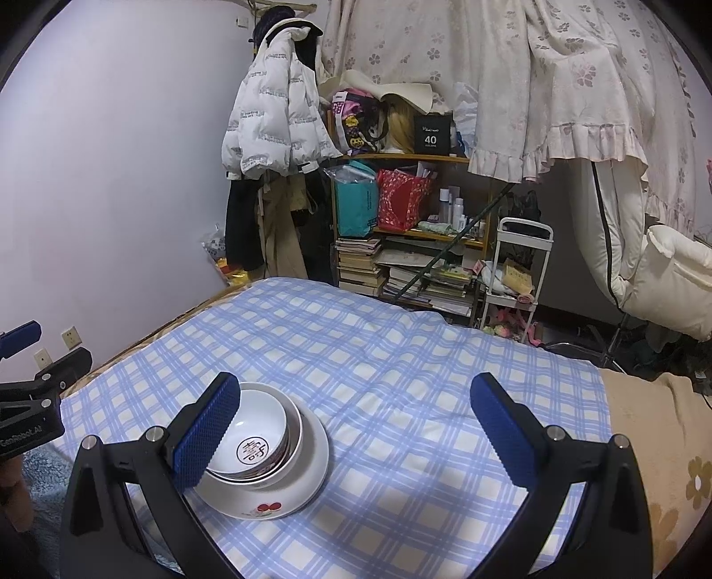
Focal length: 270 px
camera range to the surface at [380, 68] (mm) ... 1017
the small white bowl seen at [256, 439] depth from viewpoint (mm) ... 274
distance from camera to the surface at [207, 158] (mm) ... 1130
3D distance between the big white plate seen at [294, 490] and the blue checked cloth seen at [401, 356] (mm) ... 284
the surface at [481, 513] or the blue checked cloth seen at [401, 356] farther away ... blue checked cloth seen at [401, 356]
